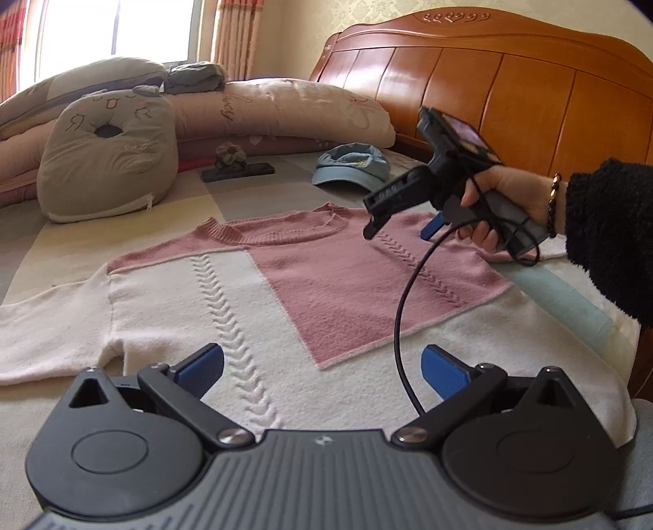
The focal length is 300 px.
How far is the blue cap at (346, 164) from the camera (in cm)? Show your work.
Real span ≈ 16.6 cm
Endpoints: (317, 161), (390, 170)
Span in pixels = sqrt((390 - 317)^2 + (170 - 161)^2) = 74 px
Distance = focal length * real span / span in pixels = 300 * 16.6 / 74 = 67.3 cm
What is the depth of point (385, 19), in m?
1.073
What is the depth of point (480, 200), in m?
0.274
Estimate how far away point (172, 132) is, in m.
0.508
